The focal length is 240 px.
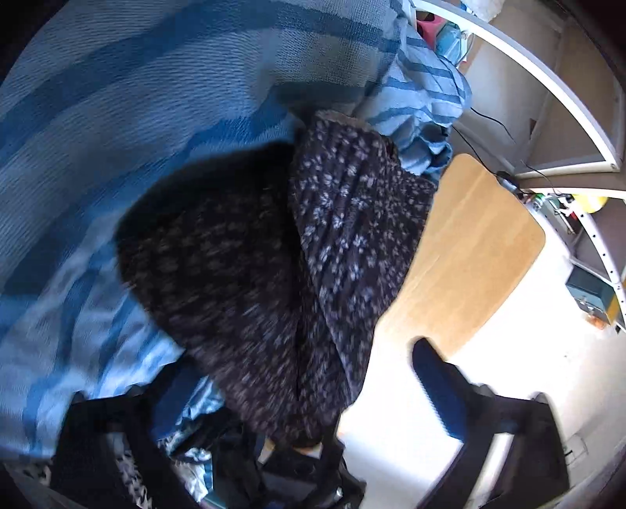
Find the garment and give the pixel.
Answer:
(297, 266)

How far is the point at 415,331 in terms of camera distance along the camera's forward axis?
22.48 inches

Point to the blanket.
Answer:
[148,93]

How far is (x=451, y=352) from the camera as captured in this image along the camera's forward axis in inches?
20.79

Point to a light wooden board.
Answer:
(469, 250)
